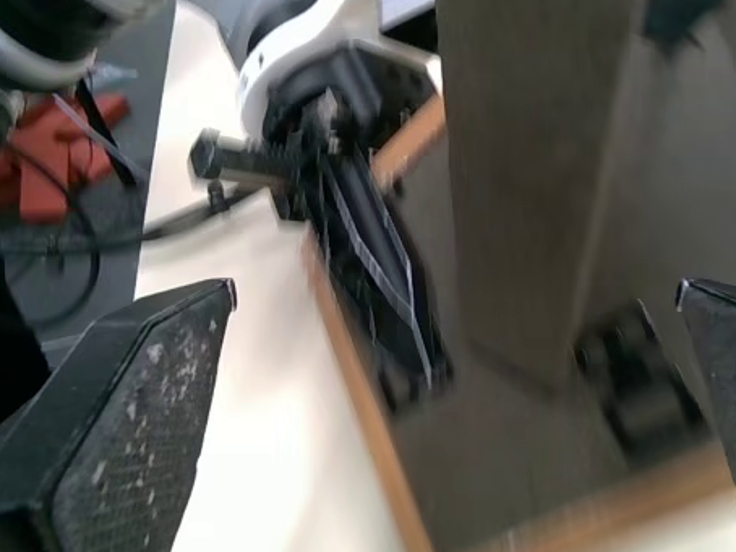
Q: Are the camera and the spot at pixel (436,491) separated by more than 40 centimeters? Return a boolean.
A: false
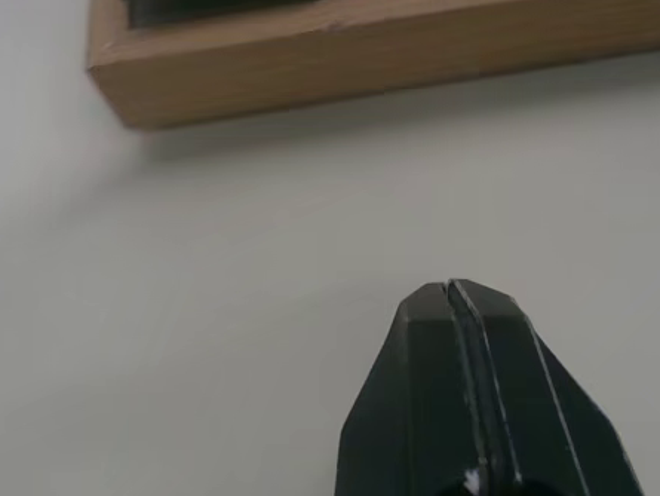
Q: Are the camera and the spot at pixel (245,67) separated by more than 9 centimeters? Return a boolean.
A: true
